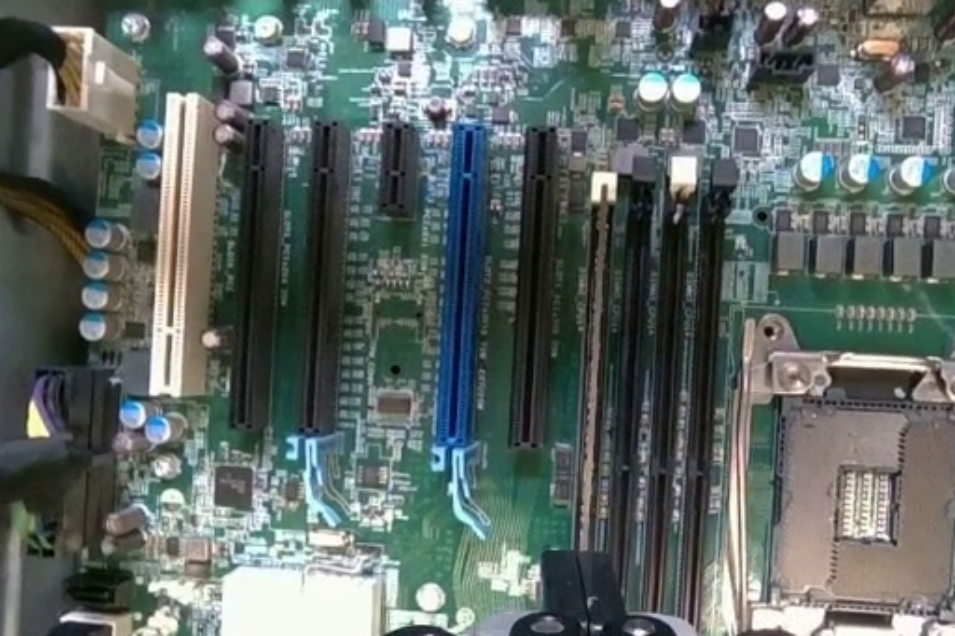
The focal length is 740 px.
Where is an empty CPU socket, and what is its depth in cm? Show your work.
Position in the image: (866, 489)
Edge pixels: (861, 605), (873, 406)
Size in pixels = sqrt((873 - 861)^2 + (605 - 406)^2) = 199 px
Real size: about 5.6 cm
Depth = focal length * real size / size in pixels = 740 * 5.6 / 199 = 20.8 cm
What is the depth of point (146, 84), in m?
0.221
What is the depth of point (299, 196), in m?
0.218
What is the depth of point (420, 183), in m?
0.215
